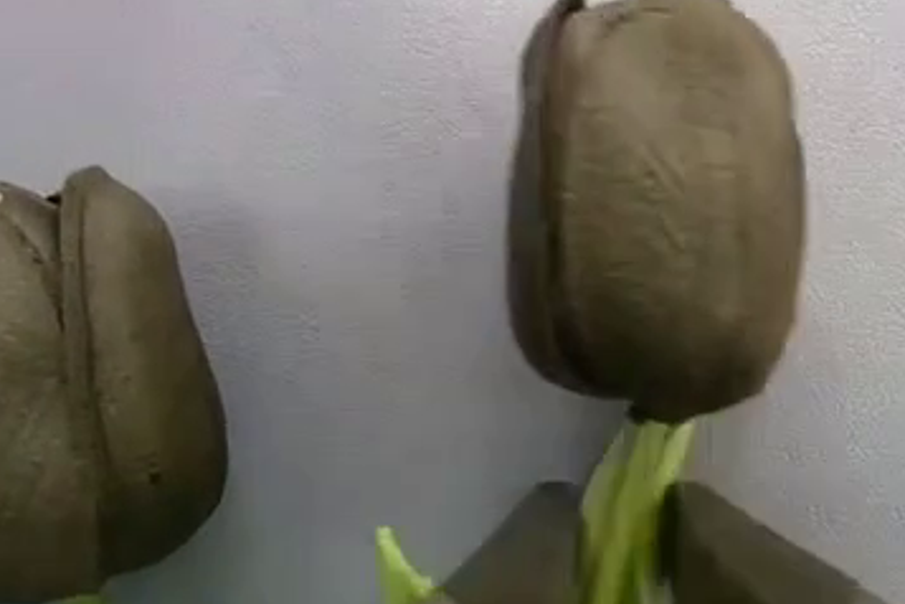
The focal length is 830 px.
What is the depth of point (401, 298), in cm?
11.2
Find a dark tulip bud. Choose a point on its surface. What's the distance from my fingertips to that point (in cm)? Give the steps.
Where the fingertips would meet: pixel (639, 523), depth ≈ 10.9 cm
Dark tulip bud: pixel (46, 460), depth ≈ 8.4 cm
Ahead = object depth − fingertip depth = 8.4 − 10.9 = -2.5 cm
Right of the fingertips ≈ -6.3 cm
Down from the fingertips ≈ -1.1 cm
Total distance = √(ahead² + right² + down²) = √((-2.5)² + (-6.3)² + (-1.1)²) = 6.9 cm
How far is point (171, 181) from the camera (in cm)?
11.4
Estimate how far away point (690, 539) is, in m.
0.09
